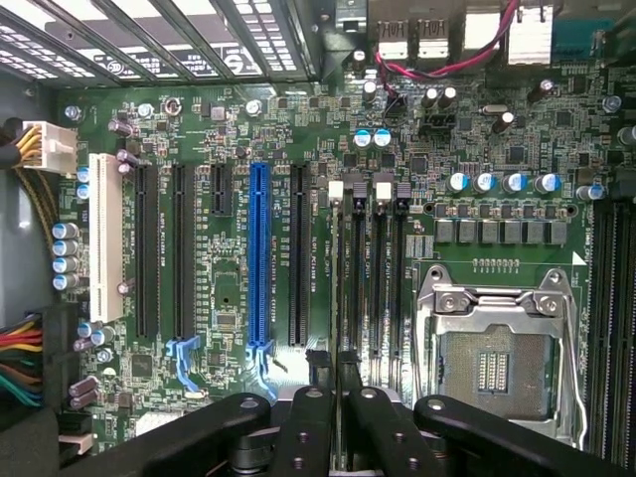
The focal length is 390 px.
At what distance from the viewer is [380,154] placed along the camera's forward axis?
0.196m

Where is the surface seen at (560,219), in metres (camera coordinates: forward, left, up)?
(0.187, -0.118, 0.012)

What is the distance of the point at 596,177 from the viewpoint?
18.5 cm

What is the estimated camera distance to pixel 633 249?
0.183m

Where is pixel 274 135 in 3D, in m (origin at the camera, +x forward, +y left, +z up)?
(0.201, 0.022, 0.055)

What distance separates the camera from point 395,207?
0.624ft

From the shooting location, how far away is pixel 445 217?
0.633 ft

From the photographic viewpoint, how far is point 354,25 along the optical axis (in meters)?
0.170

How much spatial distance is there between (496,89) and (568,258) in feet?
0.293

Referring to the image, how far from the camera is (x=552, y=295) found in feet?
0.608

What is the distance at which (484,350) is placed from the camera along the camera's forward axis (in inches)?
7.52

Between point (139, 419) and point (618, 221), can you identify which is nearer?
point (618, 221)

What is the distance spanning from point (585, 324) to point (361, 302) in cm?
10.9

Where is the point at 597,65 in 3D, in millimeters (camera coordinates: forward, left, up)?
(184, -133, 85)

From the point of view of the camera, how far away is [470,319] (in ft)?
0.609

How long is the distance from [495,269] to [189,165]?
0.536 ft

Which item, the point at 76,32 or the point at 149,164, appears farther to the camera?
the point at 149,164

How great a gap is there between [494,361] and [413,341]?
1.57 inches

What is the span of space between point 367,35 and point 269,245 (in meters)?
0.111

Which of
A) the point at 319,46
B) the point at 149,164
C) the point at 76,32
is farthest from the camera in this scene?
the point at 149,164

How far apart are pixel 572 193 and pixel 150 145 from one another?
0.704 feet

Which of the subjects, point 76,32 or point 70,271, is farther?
point 70,271

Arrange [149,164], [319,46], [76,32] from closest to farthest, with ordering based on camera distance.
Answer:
[76,32] → [319,46] → [149,164]
